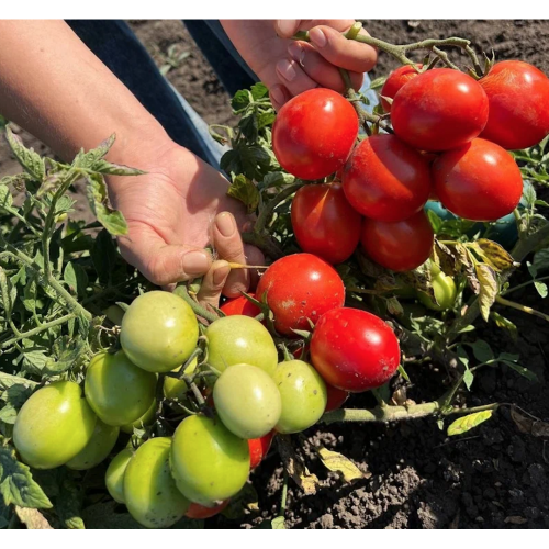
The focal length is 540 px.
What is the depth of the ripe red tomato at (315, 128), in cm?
33.5
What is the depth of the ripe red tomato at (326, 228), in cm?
36.4
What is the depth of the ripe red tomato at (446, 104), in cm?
30.4
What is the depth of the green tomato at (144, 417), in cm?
34.4
